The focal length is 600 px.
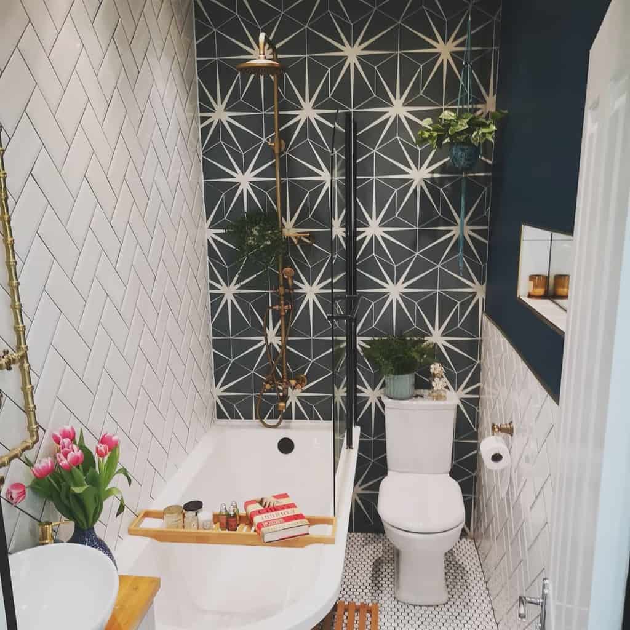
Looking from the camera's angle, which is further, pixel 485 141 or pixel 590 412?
pixel 485 141

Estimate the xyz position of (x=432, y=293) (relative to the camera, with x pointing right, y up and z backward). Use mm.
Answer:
(641, 119, -3254)

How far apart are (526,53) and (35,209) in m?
1.91

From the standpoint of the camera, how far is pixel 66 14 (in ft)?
6.12

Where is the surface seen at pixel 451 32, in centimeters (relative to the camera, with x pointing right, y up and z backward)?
(68, 142, -300)

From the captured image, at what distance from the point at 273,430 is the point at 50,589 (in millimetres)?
1977

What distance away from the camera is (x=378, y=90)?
309cm

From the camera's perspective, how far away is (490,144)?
3049mm

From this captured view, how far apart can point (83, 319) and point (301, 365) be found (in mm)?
1585

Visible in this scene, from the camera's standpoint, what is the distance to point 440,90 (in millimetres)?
3059

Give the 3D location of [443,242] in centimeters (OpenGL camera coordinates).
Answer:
(69, 39, -320)

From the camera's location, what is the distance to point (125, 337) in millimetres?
2271

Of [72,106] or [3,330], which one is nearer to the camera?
[3,330]

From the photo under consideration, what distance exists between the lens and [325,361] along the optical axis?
3.38 m

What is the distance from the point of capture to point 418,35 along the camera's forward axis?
3.02 m

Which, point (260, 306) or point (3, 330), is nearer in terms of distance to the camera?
point (3, 330)

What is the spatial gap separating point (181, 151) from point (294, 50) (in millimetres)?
801

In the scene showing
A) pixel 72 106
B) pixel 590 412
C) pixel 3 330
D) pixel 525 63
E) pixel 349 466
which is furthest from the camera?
pixel 349 466

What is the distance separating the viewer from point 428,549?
2.71 meters

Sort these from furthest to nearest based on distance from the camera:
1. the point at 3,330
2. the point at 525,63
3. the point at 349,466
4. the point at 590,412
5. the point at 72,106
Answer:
the point at 349,466 → the point at 525,63 → the point at 72,106 → the point at 3,330 → the point at 590,412

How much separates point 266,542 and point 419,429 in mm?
1202

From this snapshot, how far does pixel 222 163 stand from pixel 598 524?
8.98 feet

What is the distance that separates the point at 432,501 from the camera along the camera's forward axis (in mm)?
2898
